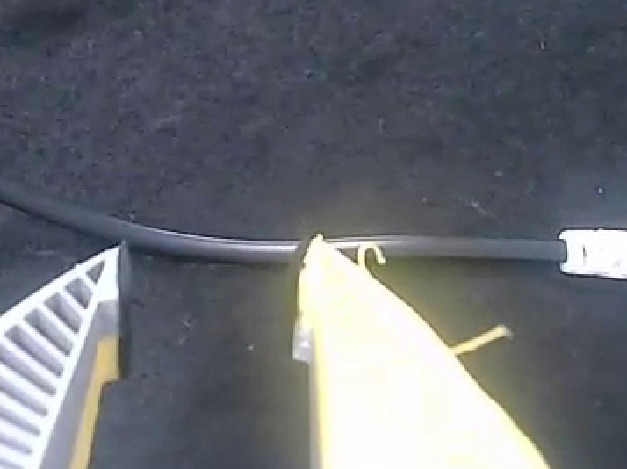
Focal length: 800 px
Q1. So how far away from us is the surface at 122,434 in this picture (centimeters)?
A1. 15.4 centimeters.

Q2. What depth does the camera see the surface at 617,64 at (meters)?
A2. 0.201 meters.

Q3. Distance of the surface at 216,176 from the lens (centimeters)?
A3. 17.0 centimeters.

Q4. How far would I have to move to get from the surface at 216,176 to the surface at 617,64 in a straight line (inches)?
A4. 4.0 inches.

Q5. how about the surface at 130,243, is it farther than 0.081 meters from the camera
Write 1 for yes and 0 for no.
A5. 1

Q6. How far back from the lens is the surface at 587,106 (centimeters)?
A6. 19.6 centimeters.

